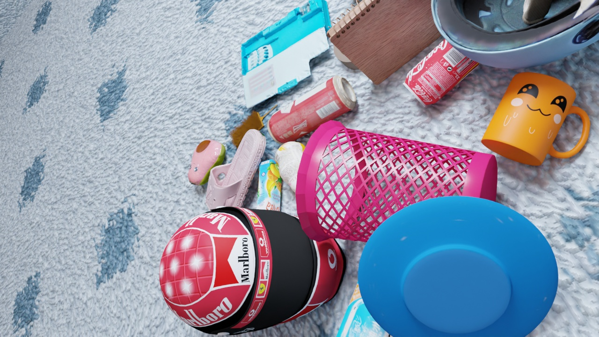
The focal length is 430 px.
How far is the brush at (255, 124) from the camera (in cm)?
92.4
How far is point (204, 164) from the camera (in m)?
0.928
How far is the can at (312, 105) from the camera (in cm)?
79.7
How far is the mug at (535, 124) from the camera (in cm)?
55.2
